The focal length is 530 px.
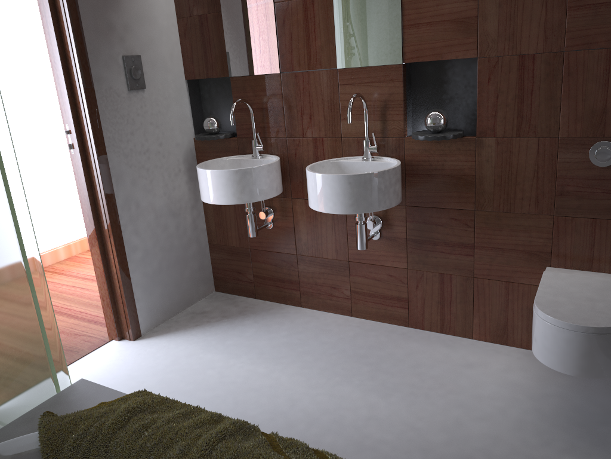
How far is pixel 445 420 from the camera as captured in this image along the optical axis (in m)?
1.97

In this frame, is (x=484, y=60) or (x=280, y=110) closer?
(x=484, y=60)

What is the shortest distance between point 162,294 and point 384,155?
4.68ft

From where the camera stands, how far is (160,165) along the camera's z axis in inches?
111

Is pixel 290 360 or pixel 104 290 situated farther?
pixel 104 290

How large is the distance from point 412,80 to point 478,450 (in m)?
1.55

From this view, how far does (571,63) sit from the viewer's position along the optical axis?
1.97 meters

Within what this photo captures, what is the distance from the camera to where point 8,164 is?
1.37 metres

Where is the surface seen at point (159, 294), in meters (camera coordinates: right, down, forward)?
(-0.80, 0.36, 2.89)

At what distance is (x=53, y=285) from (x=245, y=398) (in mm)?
2065

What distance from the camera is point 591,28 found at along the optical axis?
74.9 inches

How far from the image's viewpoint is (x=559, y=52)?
77.9 inches

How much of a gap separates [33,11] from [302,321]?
2.96 meters

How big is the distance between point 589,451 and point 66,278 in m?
3.30

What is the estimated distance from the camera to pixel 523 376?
7.19ft

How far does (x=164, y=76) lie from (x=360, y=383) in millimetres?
1842

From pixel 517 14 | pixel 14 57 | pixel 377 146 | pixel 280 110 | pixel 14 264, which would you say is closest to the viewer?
pixel 14 264

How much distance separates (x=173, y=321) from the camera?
2.94 meters

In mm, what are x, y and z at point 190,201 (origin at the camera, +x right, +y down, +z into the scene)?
(-660, -163, 3042)

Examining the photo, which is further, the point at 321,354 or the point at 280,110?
the point at 280,110

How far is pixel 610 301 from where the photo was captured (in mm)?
1836

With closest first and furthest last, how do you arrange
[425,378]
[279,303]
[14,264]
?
[14,264] → [425,378] → [279,303]

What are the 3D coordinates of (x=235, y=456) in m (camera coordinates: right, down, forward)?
(-0.15, 0.49, 1.14)
